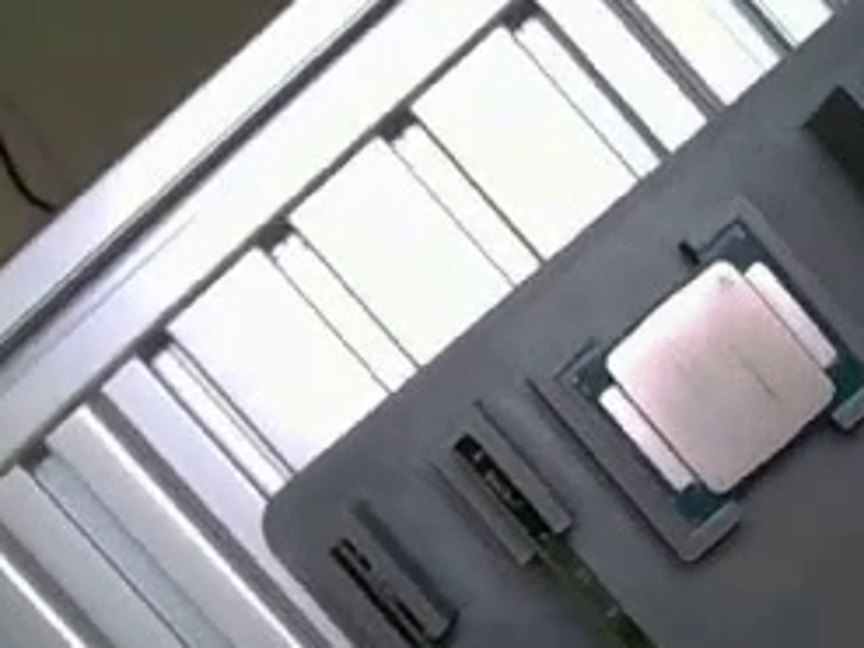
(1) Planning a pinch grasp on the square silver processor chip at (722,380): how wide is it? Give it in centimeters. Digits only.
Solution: 4.8
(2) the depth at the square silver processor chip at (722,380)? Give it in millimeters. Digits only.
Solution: 312
